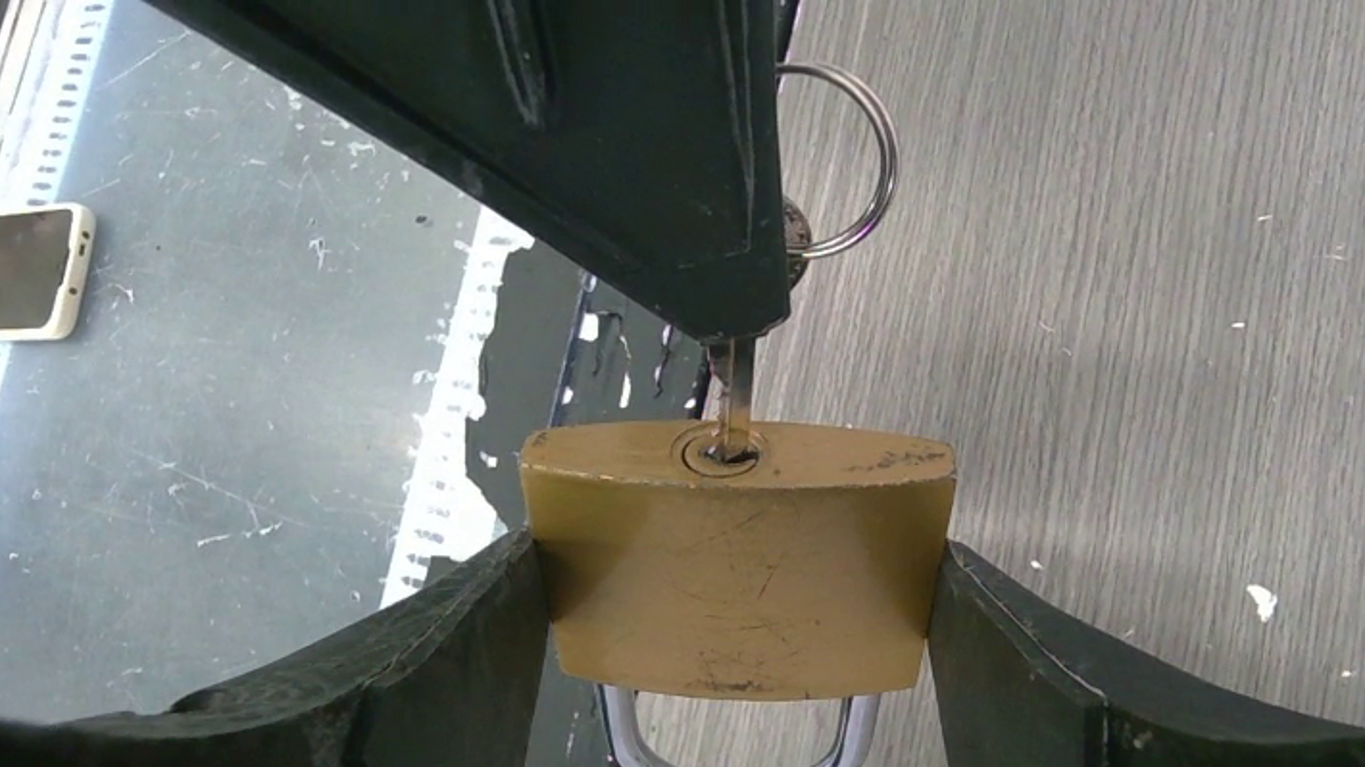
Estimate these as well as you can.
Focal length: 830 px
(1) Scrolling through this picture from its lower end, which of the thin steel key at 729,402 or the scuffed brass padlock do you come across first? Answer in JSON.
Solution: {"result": "the scuffed brass padlock"}
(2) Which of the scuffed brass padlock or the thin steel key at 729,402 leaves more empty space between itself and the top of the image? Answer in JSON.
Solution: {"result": "the scuffed brass padlock"}
